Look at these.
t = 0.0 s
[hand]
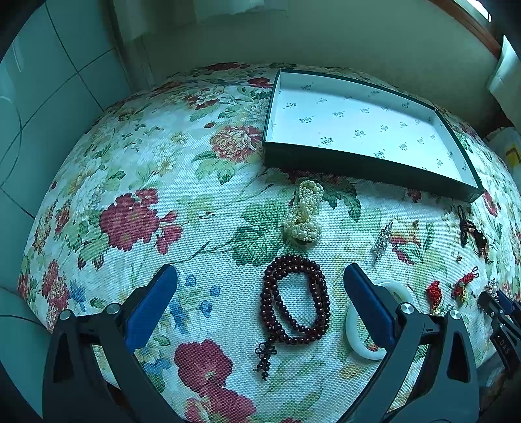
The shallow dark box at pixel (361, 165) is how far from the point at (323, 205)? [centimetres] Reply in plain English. Looks like 5.9 cm.
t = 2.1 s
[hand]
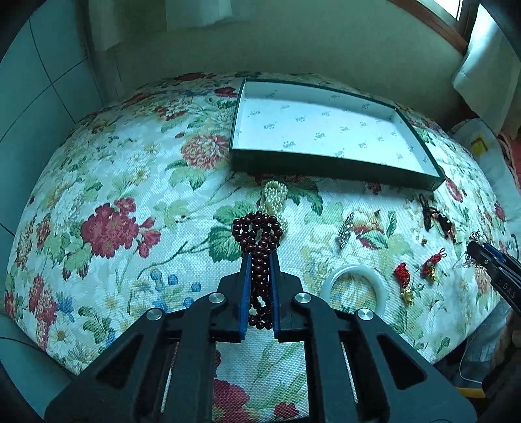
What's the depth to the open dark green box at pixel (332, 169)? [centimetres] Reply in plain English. 22.0 cm, roughly.
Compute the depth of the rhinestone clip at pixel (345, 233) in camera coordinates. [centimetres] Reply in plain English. Estimated at 19.4 cm.
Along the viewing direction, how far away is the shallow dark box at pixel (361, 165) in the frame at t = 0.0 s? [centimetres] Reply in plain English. The camera is 18.2 cm from the shallow dark box at pixel (361, 165) in the frame at t = 0.0 s.
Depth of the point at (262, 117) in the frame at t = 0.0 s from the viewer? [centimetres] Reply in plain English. 25.9 cm, roughly.
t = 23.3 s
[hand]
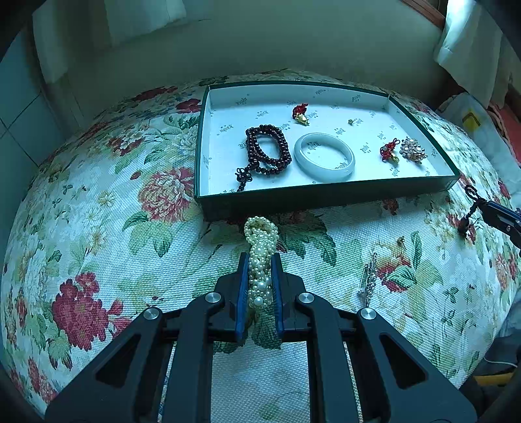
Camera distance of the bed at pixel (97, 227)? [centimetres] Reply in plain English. Its depth is about 15.6 cm.
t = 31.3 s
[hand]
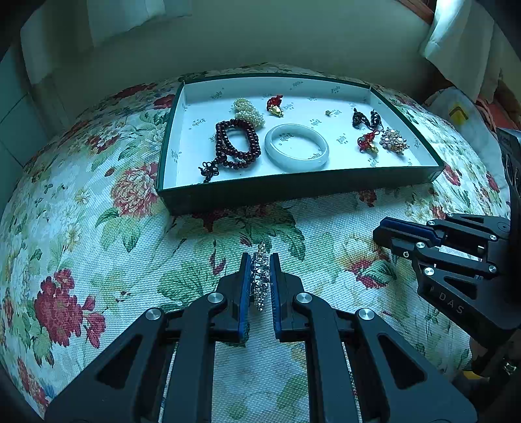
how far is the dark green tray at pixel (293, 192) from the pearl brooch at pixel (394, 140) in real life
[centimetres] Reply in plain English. They're about 18.8 cm apart.
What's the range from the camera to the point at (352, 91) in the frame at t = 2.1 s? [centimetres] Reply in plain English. Somewhere near 42.0 cm.
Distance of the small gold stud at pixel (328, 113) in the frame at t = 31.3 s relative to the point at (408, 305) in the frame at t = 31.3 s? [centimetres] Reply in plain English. I get 25.9 cm.
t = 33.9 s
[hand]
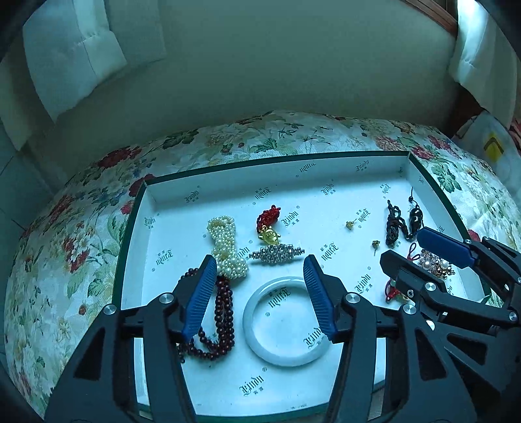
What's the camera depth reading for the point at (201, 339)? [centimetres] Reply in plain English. Estimated at 11.9 cm.
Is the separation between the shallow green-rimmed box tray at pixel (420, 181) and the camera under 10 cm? no
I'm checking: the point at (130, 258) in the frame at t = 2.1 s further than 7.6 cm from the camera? yes
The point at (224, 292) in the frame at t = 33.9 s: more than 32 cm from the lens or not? no
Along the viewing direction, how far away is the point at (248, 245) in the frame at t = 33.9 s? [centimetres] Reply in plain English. It's 17.5 cm away.
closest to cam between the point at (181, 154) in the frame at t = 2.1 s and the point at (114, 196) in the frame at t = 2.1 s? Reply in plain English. The point at (114, 196) in the frame at t = 2.1 s, I think.
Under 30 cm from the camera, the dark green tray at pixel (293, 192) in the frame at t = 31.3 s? yes
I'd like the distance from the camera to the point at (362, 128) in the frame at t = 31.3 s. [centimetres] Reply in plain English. That's 25.0 cm.
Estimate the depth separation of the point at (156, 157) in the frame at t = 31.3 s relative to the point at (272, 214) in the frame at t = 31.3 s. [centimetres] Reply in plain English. 2.9 cm more distance.
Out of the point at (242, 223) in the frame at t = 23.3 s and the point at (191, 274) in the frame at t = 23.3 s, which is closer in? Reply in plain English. Looks like the point at (191, 274) in the frame at t = 23.3 s.
